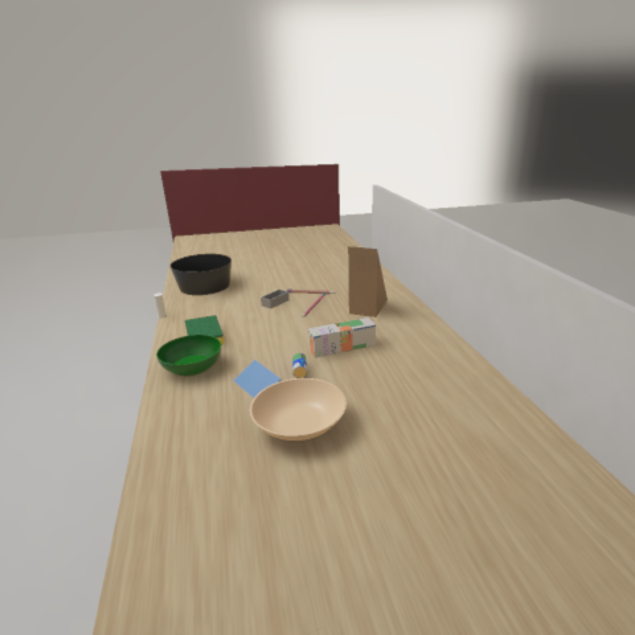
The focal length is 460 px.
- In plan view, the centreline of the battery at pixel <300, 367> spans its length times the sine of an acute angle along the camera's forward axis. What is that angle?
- About 86 deg
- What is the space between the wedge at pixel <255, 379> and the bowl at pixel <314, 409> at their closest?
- About 3 cm
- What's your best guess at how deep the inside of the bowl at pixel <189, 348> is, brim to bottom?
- About 4 cm
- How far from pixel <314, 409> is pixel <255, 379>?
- About 13 cm
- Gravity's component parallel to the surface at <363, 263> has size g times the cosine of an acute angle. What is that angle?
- About 0 deg
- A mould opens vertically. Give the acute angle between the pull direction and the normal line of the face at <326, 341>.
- About 89 deg
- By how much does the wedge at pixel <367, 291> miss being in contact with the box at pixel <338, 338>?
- About 10 cm
